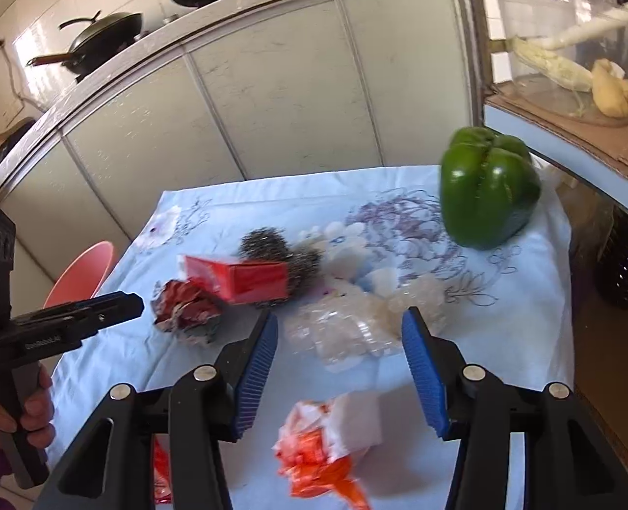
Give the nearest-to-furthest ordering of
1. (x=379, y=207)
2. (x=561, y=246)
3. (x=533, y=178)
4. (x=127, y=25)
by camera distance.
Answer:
1. (x=533, y=178)
2. (x=561, y=246)
3. (x=379, y=207)
4. (x=127, y=25)

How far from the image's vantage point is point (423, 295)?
0.549 ft

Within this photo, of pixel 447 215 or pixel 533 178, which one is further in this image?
pixel 447 215

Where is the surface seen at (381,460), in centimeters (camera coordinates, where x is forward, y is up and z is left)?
(13.9, -11.7, -3.5)

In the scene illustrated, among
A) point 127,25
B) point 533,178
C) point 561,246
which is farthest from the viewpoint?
point 127,25

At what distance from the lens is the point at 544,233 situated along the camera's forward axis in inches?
7.31

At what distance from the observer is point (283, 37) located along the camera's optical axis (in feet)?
1.908

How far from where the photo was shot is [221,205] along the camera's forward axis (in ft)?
1.225

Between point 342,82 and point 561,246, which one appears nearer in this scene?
point 561,246

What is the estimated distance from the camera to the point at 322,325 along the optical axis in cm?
17.5

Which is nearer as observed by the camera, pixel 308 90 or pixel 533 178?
pixel 533 178

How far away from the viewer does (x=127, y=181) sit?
26.65 inches

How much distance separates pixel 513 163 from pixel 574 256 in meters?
0.523

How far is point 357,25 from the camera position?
1.975 feet

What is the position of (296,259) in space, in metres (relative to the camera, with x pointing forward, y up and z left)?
(0.229, -0.003, 0.014)

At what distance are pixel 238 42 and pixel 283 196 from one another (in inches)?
19.82

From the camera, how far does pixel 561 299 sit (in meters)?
0.149

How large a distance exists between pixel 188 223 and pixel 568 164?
1.565 ft

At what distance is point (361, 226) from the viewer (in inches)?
10.80

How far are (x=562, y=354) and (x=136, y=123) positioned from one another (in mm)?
844

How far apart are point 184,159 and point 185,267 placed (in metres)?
0.566

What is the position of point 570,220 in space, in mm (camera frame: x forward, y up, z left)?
(343, 47, -399)

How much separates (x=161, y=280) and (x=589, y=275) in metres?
0.784
